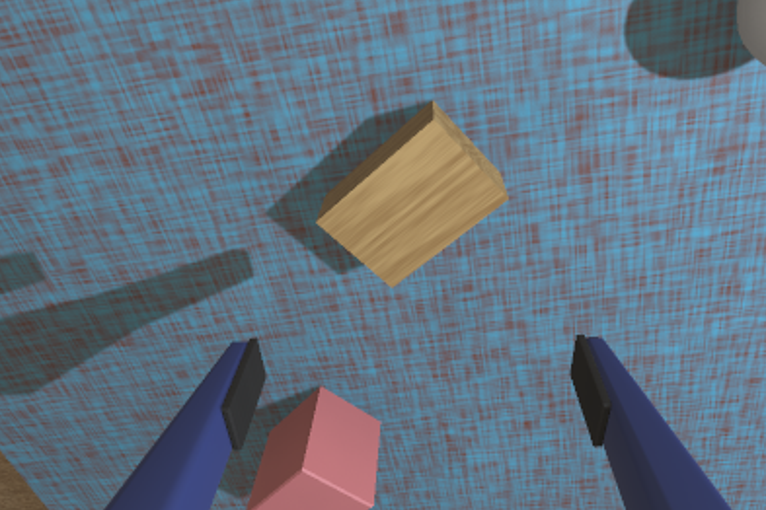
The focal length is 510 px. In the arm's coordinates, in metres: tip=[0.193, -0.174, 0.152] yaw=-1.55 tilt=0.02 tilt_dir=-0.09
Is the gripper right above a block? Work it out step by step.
Block: at (412, 197)
Going straight down, the gripper lands at: (418, 204)
Gap right in the picture ~ -0.003 m
Gap up in the picture ~ 0.003 m
Picture right, in the arm's axes = (cos(yaw), sin(yaw)) = (cos(-1.55), sin(-1.55)) = (0.021, -1.000)
Picture up, in the arm's axes = (-sin(yaw), cos(yaw)) = (1.000, 0.021)
Move = gap right * picture right + gap up * picture up = -0.003 * (0.021, -1.000) + 0.003 * (1.000, 0.021) = (0.003, 0.003) m
New position = tip + move = (0.193, -0.174) + (0.003, 0.003) = (0.196, -0.171) m
Distance to move = sqrt(0.003**2 + 0.003**2) = 0.004 m
Lined up (within 0.02 m)? 0.004 < 0.02, so yes
